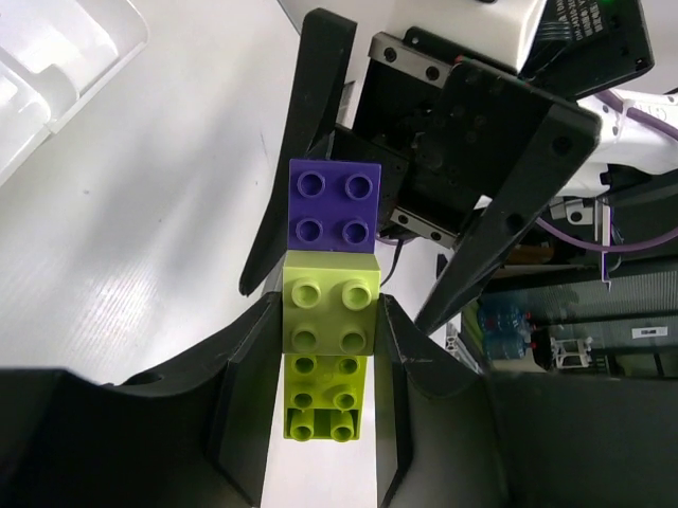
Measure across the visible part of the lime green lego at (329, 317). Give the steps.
True span: about 3.5 cm
Edges: (328, 353), (332, 252)
Apparent span = sqrt((332 - 328)^2 + (353 - 252)^2) = 101 px
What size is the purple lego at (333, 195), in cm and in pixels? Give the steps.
True span: about 3.1 cm
Edges: (331, 250), (335, 161)
Apparent span = sqrt((335 - 331)^2 + (250 - 161)^2) = 89 px
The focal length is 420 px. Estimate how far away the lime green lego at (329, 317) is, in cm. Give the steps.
Distance from the camera = focal length * true span / apparent span = 420 * 3.5 / 101 = 14.6 cm
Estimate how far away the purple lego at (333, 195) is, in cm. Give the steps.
Distance from the camera = focal length * true span / apparent span = 420 * 3.1 / 89 = 14.6 cm
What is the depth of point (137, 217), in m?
0.338
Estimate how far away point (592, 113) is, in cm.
15.0
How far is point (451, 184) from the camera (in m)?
0.211
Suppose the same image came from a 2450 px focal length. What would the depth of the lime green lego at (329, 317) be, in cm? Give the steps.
Distance from the camera = focal length * true span / apparent span = 2450 * 3.5 / 101 = 84.9 cm
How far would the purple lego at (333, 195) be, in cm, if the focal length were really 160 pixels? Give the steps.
Distance from the camera = focal length * true span / apparent span = 160 * 3.1 / 89 = 5.6 cm
